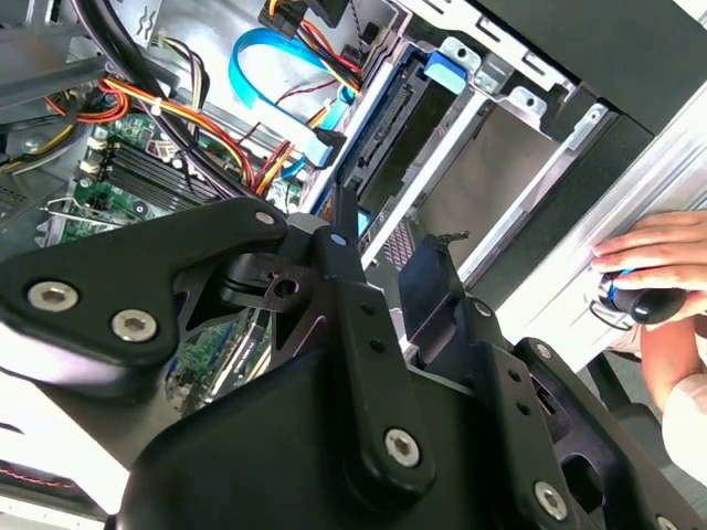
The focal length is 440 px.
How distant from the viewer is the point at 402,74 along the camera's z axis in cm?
18.2

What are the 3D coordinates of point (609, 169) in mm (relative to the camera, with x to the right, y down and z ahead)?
(105, -38, 178)

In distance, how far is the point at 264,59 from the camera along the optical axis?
1.022 feet

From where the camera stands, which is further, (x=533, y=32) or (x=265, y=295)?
(x=533, y=32)

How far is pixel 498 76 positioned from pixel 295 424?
163mm

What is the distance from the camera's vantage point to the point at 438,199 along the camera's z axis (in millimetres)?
341

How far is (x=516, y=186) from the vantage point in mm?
235

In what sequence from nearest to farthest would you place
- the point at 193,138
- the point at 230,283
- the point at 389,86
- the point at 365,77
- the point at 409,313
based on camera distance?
1. the point at 230,283
2. the point at 409,313
3. the point at 389,86
4. the point at 365,77
5. the point at 193,138

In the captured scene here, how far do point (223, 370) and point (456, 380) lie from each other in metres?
0.284

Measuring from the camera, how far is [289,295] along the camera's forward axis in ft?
0.355

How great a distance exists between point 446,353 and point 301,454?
0.061 meters

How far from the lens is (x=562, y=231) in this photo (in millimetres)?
192

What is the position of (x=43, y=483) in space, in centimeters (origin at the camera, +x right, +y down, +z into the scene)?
(-21.3, 15.3, 29.9)

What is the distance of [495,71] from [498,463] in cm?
15.5

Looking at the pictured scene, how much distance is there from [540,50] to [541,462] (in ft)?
0.472

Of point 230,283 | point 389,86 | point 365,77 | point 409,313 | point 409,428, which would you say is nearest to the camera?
point 409,428

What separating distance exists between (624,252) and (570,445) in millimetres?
333

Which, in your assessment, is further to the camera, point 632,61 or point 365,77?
point 365,77

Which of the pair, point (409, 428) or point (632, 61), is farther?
point (632, 61)

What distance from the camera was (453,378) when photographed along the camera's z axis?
0.105m

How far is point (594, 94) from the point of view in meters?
0.165

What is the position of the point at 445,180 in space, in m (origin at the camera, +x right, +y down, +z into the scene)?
(0.073, -0.064, 0.342)

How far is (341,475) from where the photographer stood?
6.3cm
